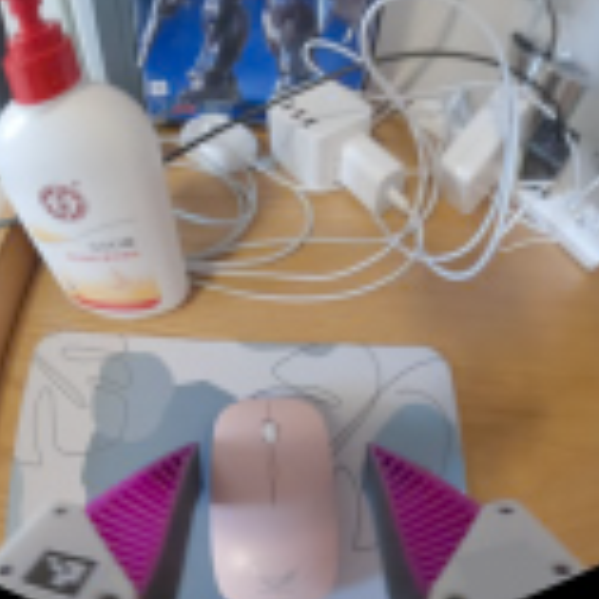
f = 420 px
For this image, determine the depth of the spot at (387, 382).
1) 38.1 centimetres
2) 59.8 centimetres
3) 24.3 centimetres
3)
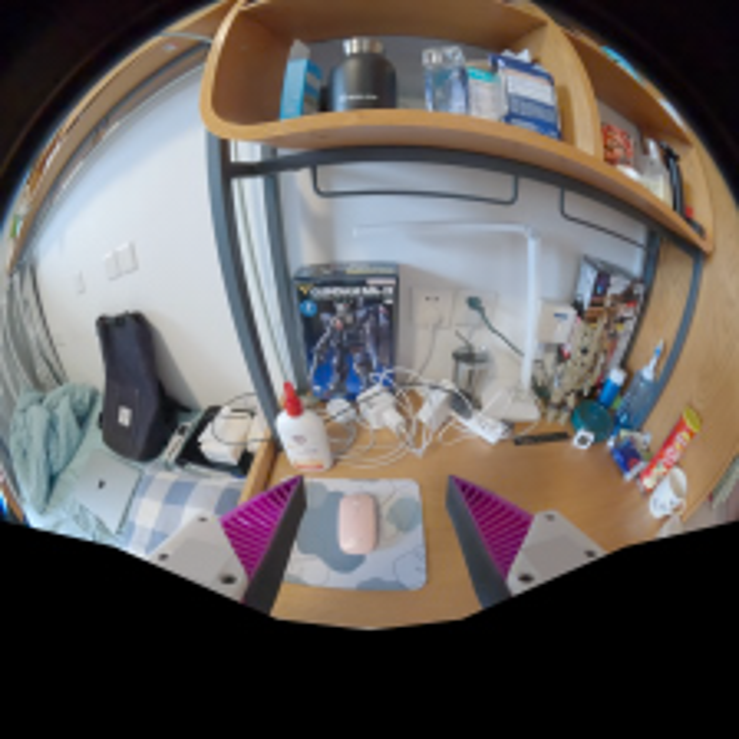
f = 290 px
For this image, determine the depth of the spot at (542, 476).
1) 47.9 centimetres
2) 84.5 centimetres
1)
